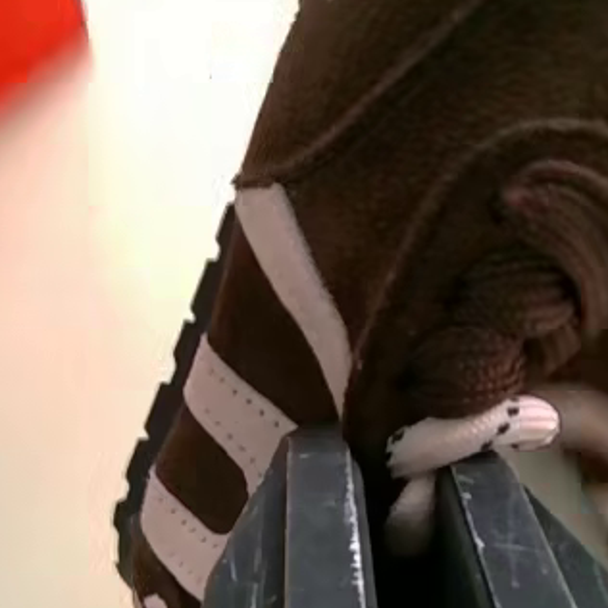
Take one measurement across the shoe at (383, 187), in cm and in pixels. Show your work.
Physical size ≈ 4.3 cm
Edge pixels: (267, 91), (578, 349)
Apparent size = √((578 - 267)² + (349 - 91)²) = 404 px
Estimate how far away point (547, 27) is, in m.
0.068
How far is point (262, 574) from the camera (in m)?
0.068
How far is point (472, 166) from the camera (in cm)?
7.1
